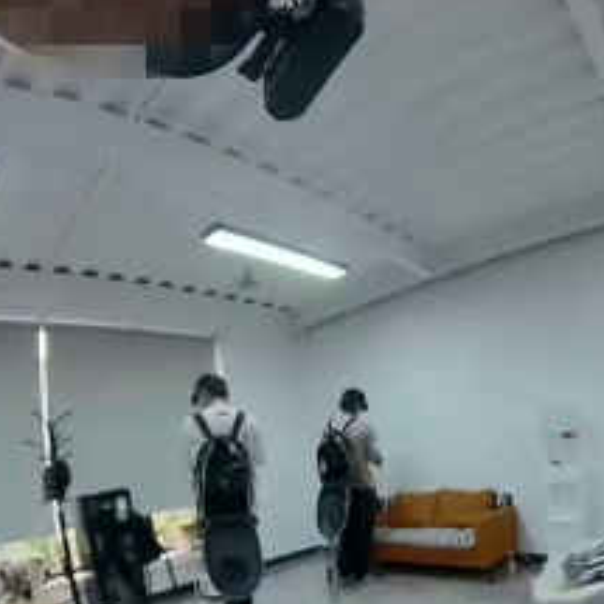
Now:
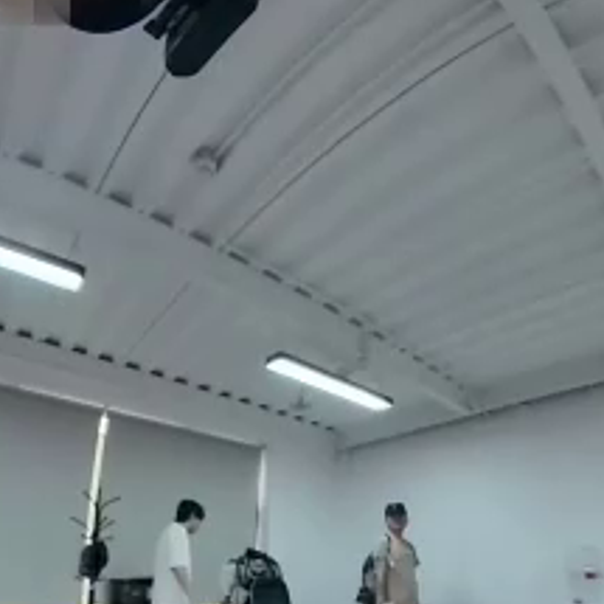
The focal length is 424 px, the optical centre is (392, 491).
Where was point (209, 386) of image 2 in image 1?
[147, 278]
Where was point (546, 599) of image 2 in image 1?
[522, 461]
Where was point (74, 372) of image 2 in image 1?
[1, 289]
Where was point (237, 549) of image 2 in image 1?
[201, 450]
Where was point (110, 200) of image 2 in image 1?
[7, 87]
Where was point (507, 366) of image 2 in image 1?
[468, 221]
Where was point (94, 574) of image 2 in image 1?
[59, 495]
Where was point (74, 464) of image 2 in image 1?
[18, 385]
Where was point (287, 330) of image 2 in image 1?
[223, 197]
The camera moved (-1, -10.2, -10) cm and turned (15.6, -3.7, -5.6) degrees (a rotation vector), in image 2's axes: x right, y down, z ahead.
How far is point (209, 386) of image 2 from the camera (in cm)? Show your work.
Same point in image 1: (147, 278)
Lens distortion: too large to triangulate
Estimated depth ≈ 379.7 cm
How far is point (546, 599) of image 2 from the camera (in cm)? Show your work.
Same point in image 1: (522, 461)
Lens distortion: too large to triangulate
Estimated depth ≈ 341.3 cm
